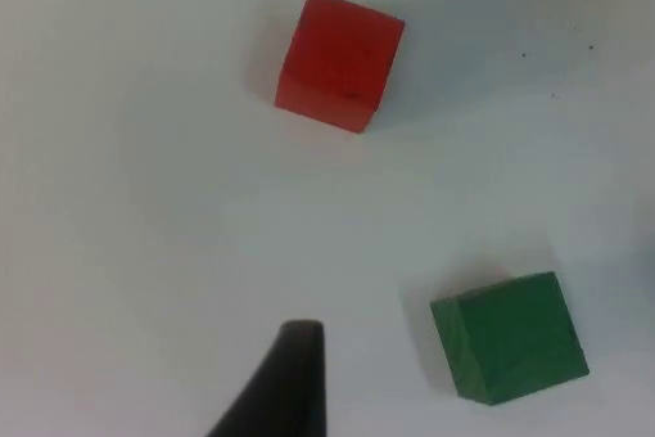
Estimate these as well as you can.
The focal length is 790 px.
Operator: Which way sideways should the green cube at x=509, y=336 move so that it sits halfway across the photo horizontally?
Robot: left
Operator: From the viewpoint of the camera, is the green cube at x=509, y=336 to the right or left of the red cube at x=346, y=43?
Robot: right
Operator: With the red cube at x=346, y=43 as the reference, is the green cube at x=509, y=336 down or up on screen?
Robot: down
Operator: Would you say the red cube at x=346, y=43 is wider than 3 centimetres? Answer yes or no.
Robot: Yes.
Operator: Is the width of the green cube at x=509, y=336 over 3 centimetres? Answer yes or no.
Robot: Yes.
